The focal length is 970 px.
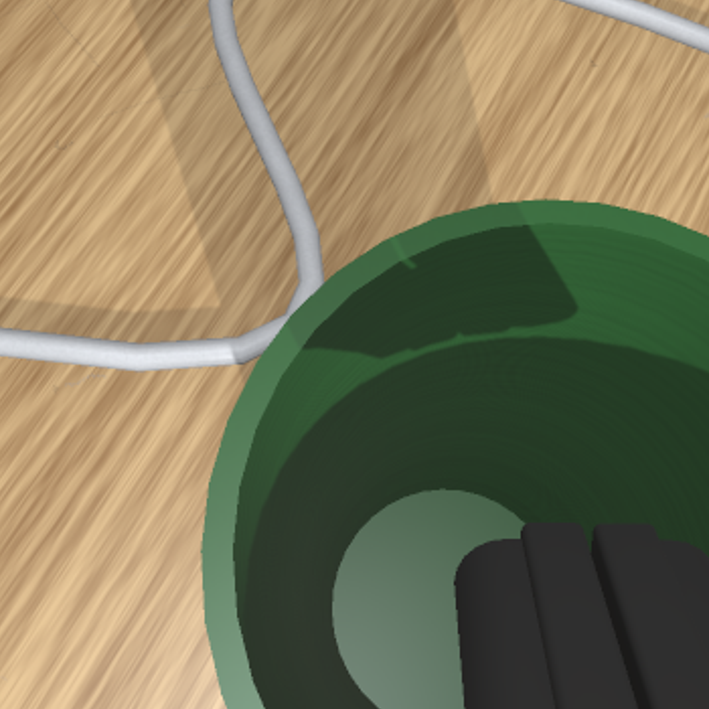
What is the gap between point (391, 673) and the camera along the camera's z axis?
0.194 metres

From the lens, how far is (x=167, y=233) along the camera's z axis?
22.4cm

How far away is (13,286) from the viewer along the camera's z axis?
21.9 cm

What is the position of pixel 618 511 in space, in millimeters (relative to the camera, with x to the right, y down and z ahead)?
(44, 26, 165)

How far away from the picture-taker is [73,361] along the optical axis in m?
0.210

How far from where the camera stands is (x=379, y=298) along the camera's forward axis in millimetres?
110

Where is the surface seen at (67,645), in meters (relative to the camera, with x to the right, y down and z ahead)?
(-0.056, 0.056, 0.197)

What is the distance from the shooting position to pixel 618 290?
0.119 m

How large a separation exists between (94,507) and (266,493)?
0.105m

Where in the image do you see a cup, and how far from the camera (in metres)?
(560, 420), 0.158 metres

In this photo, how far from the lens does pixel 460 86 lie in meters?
0.240

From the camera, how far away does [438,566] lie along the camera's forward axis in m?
0.200
